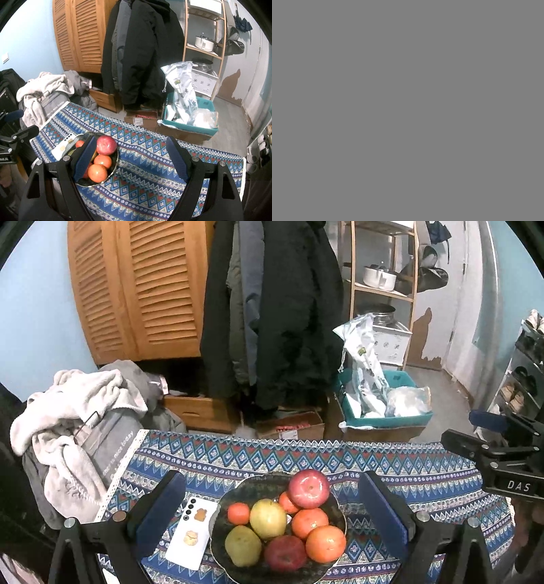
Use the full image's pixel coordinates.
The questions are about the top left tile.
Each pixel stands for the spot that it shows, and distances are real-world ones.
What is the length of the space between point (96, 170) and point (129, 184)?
0.122 m

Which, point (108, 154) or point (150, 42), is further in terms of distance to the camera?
point (150, 42)

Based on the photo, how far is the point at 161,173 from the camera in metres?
0.324

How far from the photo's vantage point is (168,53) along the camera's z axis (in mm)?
509

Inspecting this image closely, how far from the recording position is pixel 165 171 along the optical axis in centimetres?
33.0

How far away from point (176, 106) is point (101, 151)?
1.527 feet

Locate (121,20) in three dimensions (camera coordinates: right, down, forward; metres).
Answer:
(-0.058, -0.509, 0.435)

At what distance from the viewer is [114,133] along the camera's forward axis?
0.466m

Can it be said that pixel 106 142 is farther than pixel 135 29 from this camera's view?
No

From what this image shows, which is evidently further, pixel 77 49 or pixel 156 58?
pixel 77 49

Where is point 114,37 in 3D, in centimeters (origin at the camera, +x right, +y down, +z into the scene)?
(-9.9, -41.9, 50.1)

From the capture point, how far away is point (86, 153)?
0.258 ft

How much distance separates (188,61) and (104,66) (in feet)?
1.760

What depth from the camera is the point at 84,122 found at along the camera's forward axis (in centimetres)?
51.9

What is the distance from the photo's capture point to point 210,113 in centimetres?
45.4

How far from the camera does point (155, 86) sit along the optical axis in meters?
0.641

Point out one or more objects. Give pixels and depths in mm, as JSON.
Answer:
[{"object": "red apple", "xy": [106, 145], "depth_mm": 329}]

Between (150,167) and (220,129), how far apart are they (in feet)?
3.362
